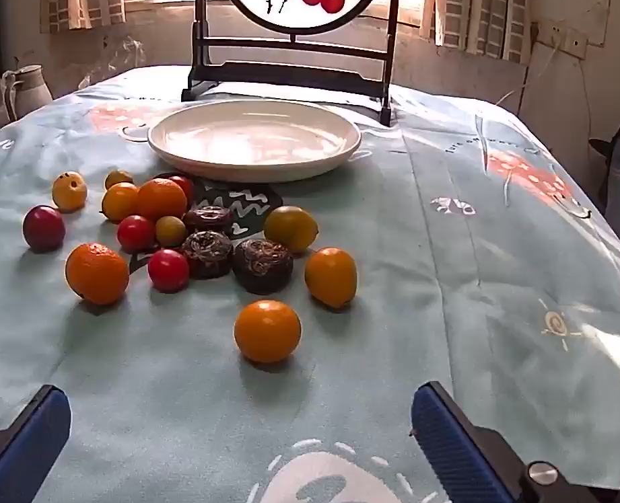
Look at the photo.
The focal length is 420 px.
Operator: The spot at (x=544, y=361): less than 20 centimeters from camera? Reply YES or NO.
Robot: NO
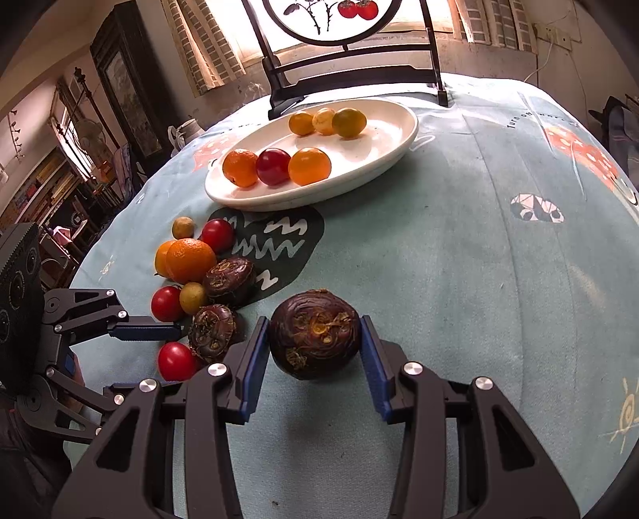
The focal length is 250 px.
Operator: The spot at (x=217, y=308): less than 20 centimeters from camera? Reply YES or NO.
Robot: YES
